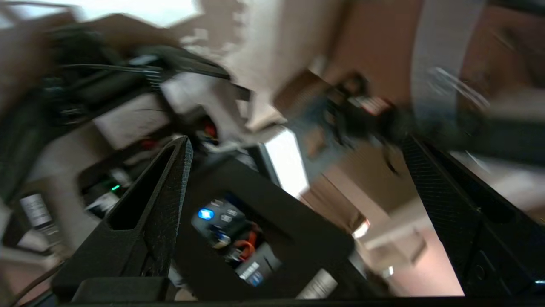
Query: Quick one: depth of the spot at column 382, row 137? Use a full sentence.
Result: The distance from the camera to the spot at column 382, row 137 is 46.4cm.
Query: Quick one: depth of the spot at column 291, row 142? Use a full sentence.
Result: The distance from the camera to the spot at column 291, row 142 is 45.9cm.
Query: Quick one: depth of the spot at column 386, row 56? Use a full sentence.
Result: The distance from the camera to the spot at column 386, row 56 is 112.9cm.
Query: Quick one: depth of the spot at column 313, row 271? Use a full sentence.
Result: The distance from the camera to the spot at column 313, row 271 is 24.3cm.
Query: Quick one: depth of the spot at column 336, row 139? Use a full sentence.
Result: The distance from the camera to the spot at column 336, row 139 is 53.8cm.
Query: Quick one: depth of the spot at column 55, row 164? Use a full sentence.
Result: The distance from the camera to the spot at column 55, row 164 is 40.8cm.
